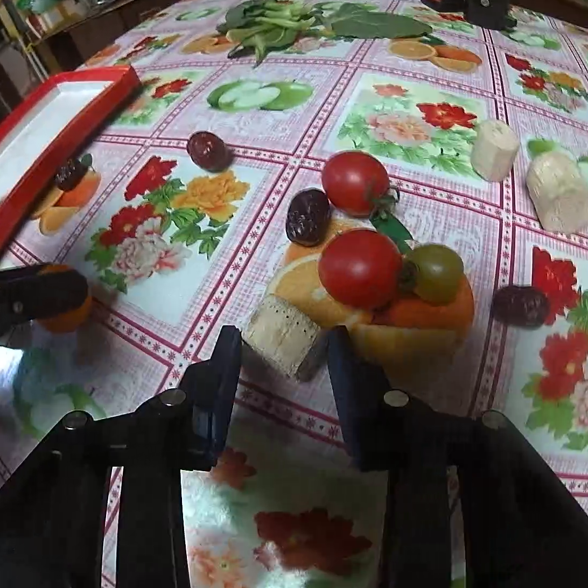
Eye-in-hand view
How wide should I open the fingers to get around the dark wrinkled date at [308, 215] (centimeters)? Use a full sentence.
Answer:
A gripper closing on the dark wrinkled date at [308, 215] needs an opening of about 1.9 cm.
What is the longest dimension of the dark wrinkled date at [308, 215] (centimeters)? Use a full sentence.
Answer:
The longest measurement of the dark wrinkled date at [308, 215] is around 2.7 cm.
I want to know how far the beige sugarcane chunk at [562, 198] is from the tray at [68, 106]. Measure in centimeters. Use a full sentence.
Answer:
A straight line from the beige sugarcane chunk at [562, 198] to the tray at [68, 106] would be 46.6 cm long.
